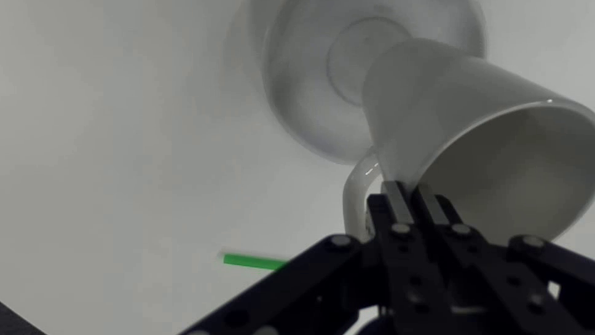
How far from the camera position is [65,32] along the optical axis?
0.921 ft

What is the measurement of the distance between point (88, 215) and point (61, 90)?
10.8cm

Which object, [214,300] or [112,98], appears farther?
[214,300]

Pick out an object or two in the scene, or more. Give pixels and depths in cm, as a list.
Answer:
- saucer [311,61]: 28.4 cm

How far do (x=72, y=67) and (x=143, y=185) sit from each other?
0.327 ft

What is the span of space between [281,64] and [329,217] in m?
0.135

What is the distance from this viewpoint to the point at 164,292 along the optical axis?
0.401 meters

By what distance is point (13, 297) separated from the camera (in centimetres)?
40.8

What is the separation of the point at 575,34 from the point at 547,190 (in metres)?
0.145

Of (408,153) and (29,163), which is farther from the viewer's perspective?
(29,163)

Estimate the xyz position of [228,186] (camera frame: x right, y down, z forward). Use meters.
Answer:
(-0.054, 0.015, 0.339)

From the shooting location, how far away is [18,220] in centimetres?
36.1

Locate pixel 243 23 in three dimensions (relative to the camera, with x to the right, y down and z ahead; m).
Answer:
(-0.035, -0.093, 0.273)

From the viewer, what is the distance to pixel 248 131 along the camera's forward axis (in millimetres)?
313

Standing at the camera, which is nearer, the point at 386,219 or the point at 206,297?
the point at 386,219

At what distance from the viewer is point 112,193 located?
0.345 meters

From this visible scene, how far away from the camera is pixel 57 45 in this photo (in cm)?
28.5

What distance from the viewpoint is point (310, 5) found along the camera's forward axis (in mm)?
266
